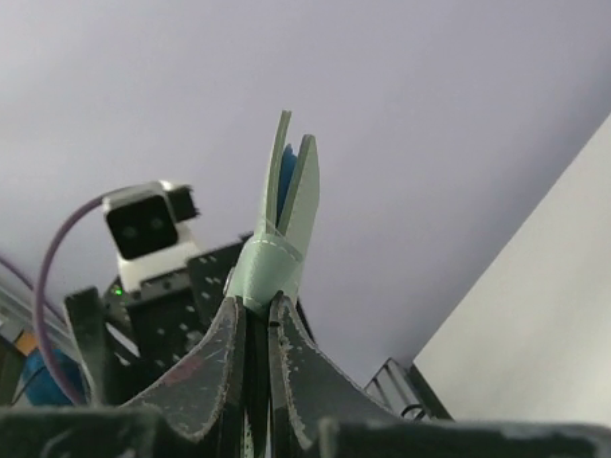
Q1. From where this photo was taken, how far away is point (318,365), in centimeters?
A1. 9.5 centimeters

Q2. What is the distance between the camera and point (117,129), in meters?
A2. 0.823 meters

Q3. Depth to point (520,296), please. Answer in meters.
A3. 0.705 meters

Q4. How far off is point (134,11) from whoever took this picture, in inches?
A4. 31.5 inches

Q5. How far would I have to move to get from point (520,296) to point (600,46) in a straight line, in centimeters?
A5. 45.8 centimeters

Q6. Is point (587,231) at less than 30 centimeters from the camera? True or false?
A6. false

